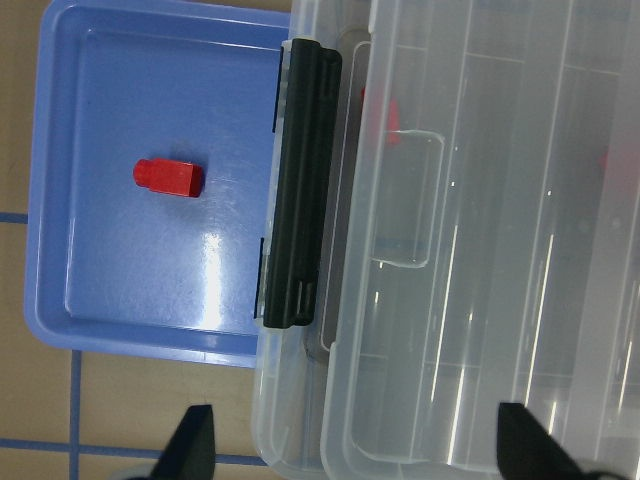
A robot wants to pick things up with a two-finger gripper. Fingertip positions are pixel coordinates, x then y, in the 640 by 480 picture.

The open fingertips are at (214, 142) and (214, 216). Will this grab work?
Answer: No

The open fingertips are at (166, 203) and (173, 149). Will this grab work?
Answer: Yes

